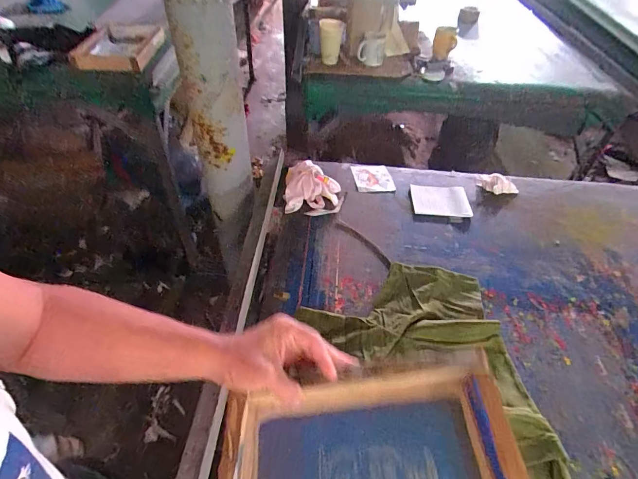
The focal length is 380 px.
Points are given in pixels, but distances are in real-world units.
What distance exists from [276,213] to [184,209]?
98.3 cm

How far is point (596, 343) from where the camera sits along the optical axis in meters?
0.607

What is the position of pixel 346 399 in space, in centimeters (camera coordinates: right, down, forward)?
(3.3, 19.1, 45.0)

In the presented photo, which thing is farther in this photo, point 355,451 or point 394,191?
point 394,191

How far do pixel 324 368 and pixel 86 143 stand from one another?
4.586ft

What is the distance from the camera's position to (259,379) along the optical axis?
42.5 centimetres

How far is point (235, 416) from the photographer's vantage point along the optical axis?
42.6 cm

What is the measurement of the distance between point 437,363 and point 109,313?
0.388 m

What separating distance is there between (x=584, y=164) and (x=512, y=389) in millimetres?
1413

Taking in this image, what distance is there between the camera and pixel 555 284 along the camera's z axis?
2.258 ft

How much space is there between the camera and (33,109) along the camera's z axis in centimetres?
131.3

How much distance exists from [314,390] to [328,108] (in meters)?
1.334

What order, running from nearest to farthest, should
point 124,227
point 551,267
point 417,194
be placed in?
point 551,267
point 417,194
point 124,227

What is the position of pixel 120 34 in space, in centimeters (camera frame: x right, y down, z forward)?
(-71.8, -73.9, 135.9)

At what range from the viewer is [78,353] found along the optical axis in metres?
0.420

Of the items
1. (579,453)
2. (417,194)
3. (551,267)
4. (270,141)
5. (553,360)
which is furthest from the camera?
(270,141)

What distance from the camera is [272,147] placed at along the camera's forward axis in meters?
2.322

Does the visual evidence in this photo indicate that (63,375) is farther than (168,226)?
No

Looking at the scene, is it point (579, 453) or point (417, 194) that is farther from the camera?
point (417, 194)

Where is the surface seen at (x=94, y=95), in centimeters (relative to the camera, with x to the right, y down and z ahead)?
(-76.7, -49.3, 128.6)

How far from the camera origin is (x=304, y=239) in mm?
777

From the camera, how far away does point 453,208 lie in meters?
0.806

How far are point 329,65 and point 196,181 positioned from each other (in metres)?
0.712
